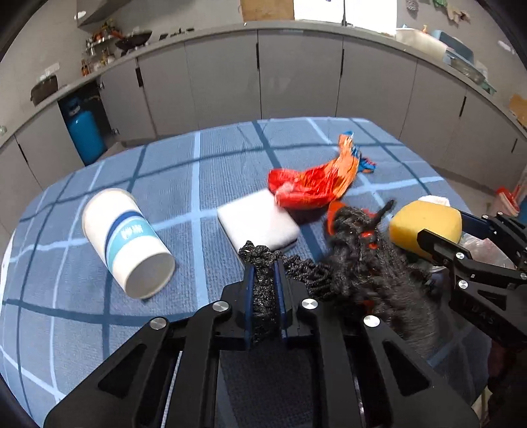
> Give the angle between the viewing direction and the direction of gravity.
41°.
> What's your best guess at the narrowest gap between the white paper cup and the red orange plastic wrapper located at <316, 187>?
9.6 cm.
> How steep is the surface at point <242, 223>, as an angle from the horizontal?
3°.
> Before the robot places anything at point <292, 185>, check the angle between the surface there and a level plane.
17°.
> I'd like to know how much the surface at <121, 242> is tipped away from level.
11°.
